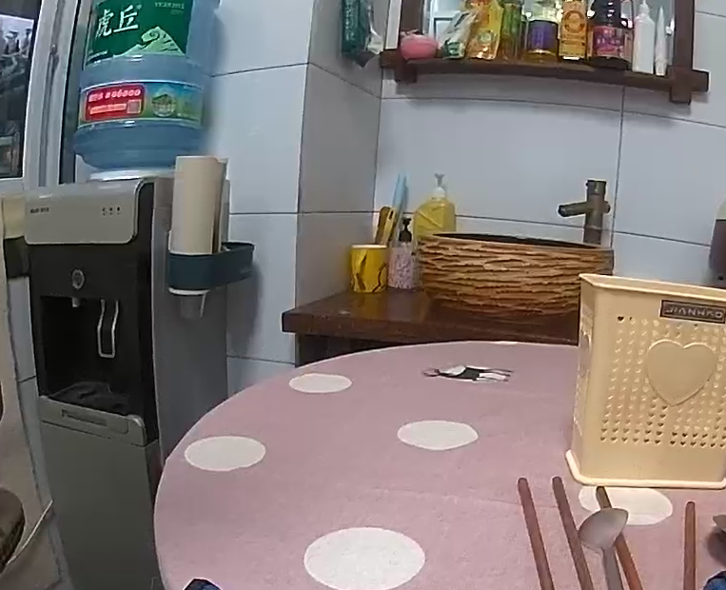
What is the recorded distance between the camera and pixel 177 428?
41.93 inches

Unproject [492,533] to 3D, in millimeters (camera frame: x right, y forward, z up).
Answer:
(79, 337, -149)

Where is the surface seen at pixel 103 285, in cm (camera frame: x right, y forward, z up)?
(-45.7, 95.8, 3.4)

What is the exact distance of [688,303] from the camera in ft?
1.20

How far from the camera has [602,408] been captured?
0.39 meters

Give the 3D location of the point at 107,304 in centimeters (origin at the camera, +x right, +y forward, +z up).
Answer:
(-46.0, 98.6, 0.2)

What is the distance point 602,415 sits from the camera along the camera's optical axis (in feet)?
1.29

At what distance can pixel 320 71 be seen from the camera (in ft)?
3.69

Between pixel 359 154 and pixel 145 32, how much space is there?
1.971ft

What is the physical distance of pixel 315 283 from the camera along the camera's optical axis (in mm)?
1210

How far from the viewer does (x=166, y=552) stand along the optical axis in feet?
1.04

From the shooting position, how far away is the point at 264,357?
1187 millimetres

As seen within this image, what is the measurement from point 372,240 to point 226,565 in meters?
1.22

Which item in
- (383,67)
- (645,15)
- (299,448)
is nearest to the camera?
(299,448)

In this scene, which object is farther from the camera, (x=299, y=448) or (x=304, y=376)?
(x=304, y=376)

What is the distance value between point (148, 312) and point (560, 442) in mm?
735

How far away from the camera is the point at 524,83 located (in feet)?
4.31

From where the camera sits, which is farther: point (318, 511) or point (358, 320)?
point (358, 320)

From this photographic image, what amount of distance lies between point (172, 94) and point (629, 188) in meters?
1.00

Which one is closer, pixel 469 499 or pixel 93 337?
pixel 469 499

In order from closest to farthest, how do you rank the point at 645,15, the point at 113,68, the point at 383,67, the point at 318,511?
the point at 318,511, the point at 113,68, the point at 645,15, the point at 383,67

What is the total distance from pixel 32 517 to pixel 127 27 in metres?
0.98

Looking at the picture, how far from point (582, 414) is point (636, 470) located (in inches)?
2.46
